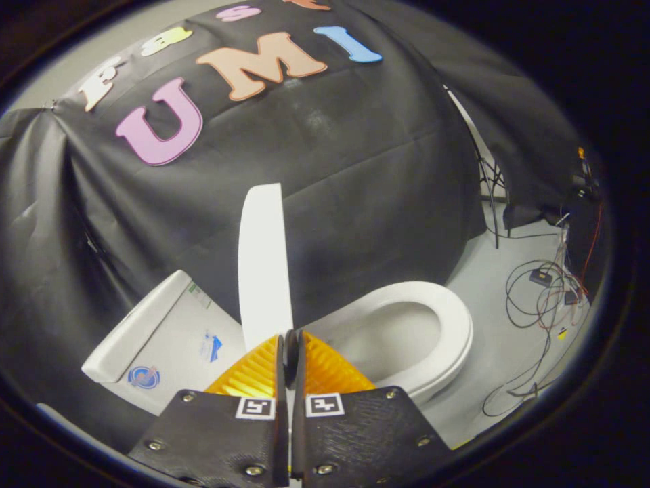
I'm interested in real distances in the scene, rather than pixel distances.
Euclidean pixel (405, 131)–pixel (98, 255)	112.1 cm
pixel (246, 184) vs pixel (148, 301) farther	Pixel (246, 184)
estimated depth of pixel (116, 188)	49.5 cm
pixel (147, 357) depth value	19.0 cm
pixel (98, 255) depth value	41.9 cm
